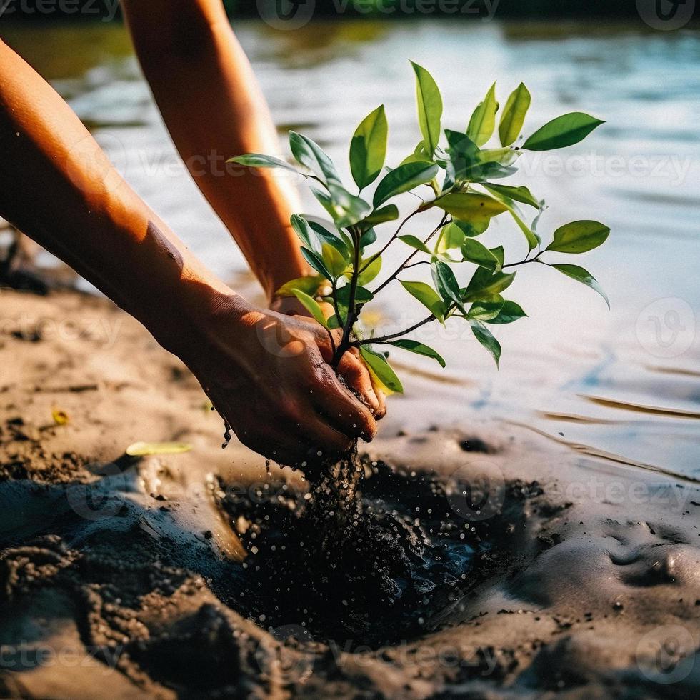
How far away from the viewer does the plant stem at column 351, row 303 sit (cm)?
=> 93.2cm
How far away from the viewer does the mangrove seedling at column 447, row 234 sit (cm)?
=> 94.4cm
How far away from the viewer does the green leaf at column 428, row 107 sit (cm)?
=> 87.6cm
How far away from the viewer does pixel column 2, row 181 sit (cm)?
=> 92.3cm
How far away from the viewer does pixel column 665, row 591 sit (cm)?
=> 91.9cm
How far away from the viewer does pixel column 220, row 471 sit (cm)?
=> 117.6cm
